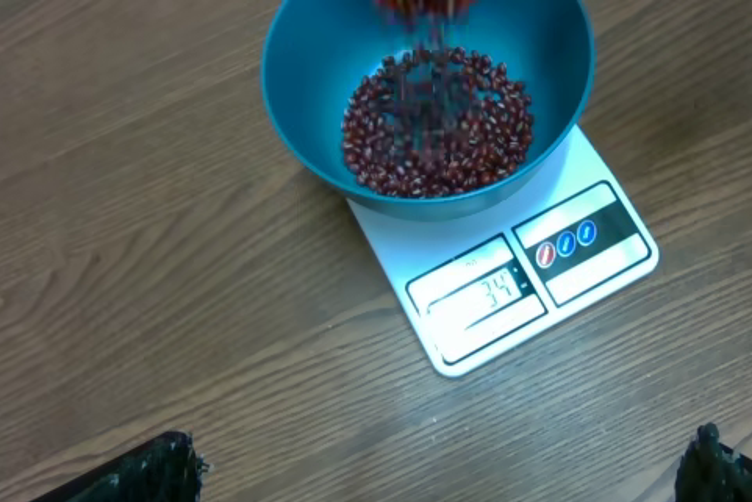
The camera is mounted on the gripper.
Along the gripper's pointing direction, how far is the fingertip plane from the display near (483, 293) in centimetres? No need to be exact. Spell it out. twenty centimetres
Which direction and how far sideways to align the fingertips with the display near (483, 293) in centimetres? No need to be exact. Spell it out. two centimetres right
